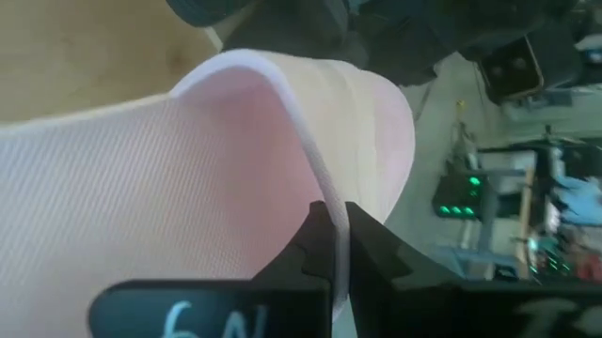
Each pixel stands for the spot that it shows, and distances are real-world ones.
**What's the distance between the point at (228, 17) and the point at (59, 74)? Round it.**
Approximately 8 inches.

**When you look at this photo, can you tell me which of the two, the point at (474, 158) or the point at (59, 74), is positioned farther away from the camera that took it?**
The point at (474, 158).

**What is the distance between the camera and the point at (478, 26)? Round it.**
Approximately 7 inches.

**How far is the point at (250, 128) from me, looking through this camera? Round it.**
Approximately 6 inches.

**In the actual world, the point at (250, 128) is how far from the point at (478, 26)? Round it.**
Approximately 6 inches.

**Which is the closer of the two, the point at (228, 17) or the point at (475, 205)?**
The point at (228, 17).

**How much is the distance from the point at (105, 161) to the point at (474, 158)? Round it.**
Approximately 187 inches.

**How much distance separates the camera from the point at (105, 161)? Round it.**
Approximately 5 inches.

